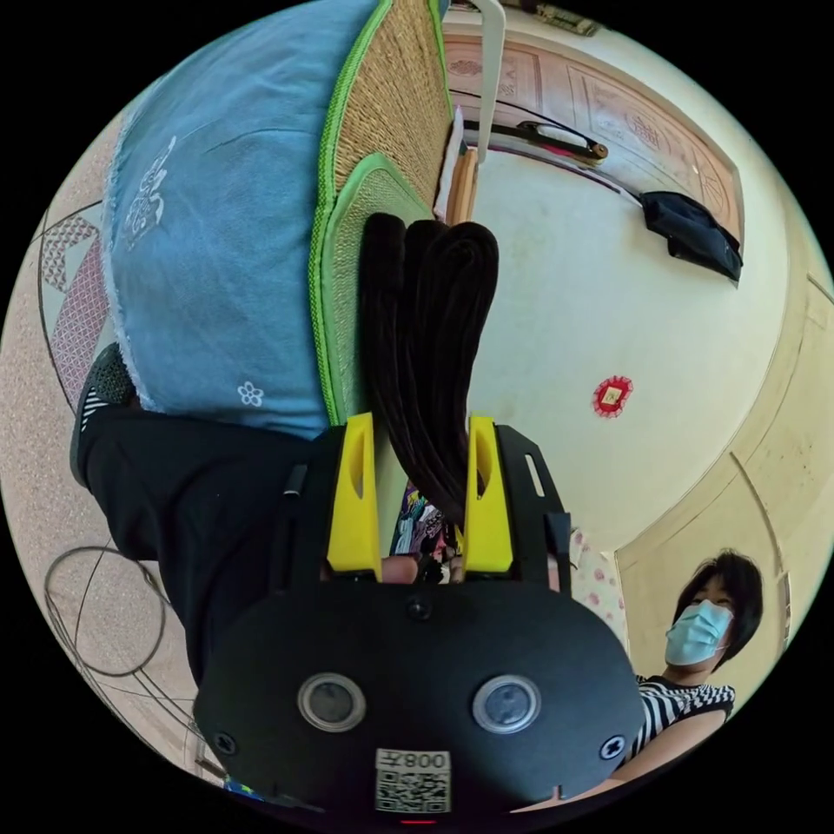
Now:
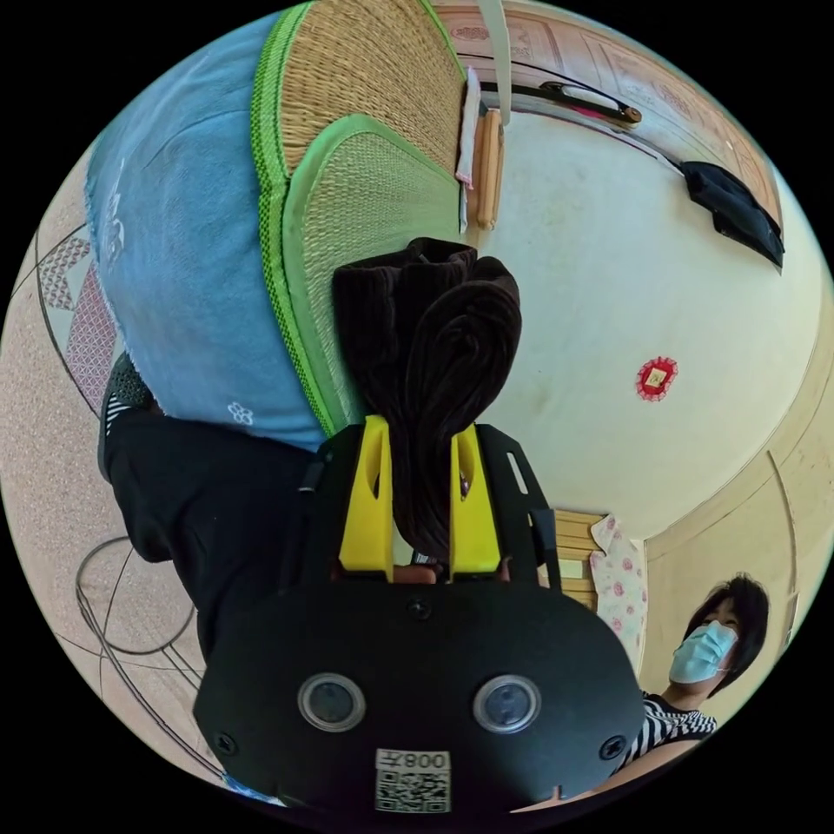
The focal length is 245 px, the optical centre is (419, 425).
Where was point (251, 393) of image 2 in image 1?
[268, 371]
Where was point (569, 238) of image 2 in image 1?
[532, 269]
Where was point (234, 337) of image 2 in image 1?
[266, 317]
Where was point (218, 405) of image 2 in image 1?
[228, 385]
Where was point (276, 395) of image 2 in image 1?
[292, 376]
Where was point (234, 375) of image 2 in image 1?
[254, 354]
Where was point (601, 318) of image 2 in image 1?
[560, 342]
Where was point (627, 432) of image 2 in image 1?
[589, 448]
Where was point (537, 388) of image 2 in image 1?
[501, 410]
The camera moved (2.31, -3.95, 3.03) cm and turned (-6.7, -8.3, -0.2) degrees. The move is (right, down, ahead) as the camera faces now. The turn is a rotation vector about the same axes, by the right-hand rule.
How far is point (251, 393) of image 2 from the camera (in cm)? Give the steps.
Match in image 1: (268, 371)
Lens distortion: too large to triangulate
Estimated depth ≈ 14.6 cm
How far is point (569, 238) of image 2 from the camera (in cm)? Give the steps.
Match in image 1: (532, 269)
Lens distortion: too large to triangulate
Estimated depth ≈ 67.7 cm
